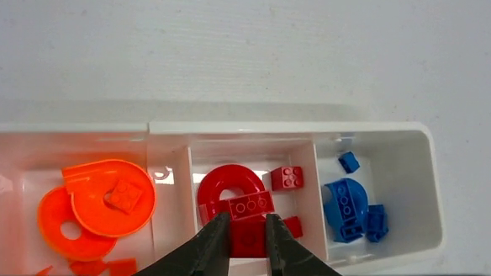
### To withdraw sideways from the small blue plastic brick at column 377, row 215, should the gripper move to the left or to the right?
Left

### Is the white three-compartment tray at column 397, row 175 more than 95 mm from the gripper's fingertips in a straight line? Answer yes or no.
Yes

